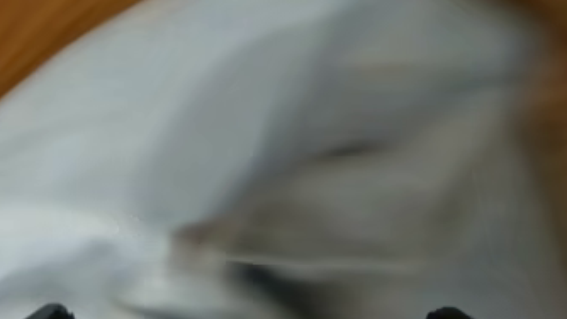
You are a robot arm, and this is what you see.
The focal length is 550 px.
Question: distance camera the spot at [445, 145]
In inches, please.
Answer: Roughly 5.3 inches from the viewpoint.

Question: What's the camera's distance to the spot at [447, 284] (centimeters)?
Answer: 15.2 centimeters or so.

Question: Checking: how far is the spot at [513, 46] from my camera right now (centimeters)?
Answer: 12.0 centimeters, roughly.

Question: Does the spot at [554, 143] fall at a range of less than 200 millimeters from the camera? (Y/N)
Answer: Y.

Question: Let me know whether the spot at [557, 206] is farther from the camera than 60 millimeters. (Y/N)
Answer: Y.

